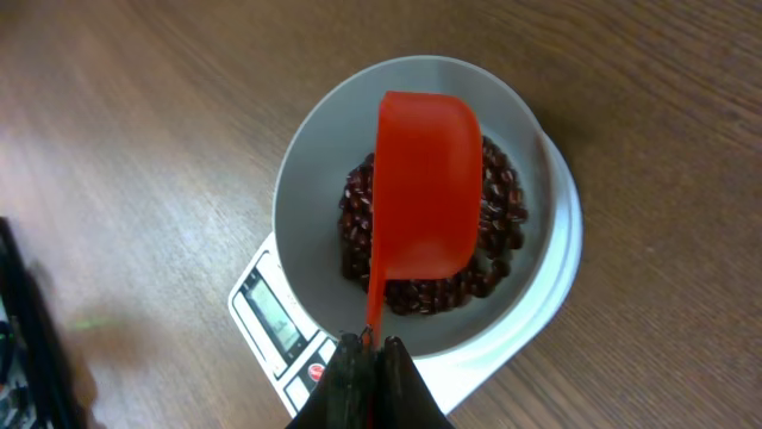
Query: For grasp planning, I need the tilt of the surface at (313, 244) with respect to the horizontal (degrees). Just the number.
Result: 70
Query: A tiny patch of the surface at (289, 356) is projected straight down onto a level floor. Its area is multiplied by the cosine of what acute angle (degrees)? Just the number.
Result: 8
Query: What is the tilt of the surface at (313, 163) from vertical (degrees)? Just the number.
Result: 20
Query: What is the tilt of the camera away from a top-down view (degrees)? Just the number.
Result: 28
